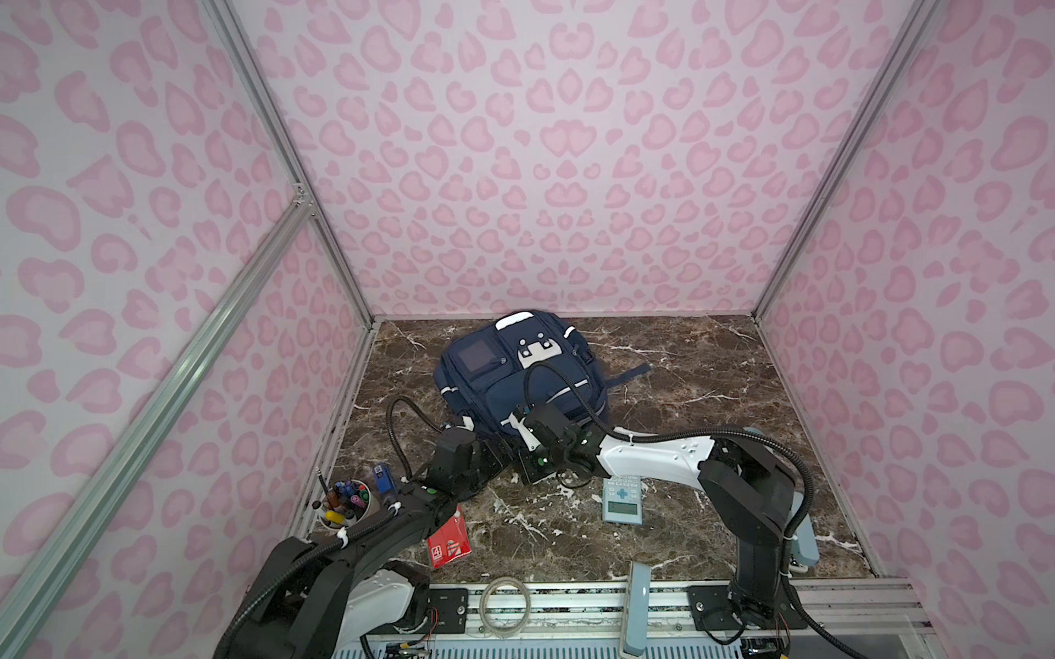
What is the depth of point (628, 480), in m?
0.889
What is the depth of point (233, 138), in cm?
75.2
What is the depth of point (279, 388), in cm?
88.7
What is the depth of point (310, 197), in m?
0.938
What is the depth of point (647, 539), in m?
0.833
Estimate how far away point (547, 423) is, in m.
0.699
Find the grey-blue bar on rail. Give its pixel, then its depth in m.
(640, 573), 0.756 m
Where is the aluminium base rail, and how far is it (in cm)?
(557, 609), 76.2 cm
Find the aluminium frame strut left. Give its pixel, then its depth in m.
(195, 353), 0.639 m
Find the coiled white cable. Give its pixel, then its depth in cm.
(511, 580), 76.6 cm
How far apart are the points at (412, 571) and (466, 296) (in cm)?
75.4
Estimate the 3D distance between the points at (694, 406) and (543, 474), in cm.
45.6
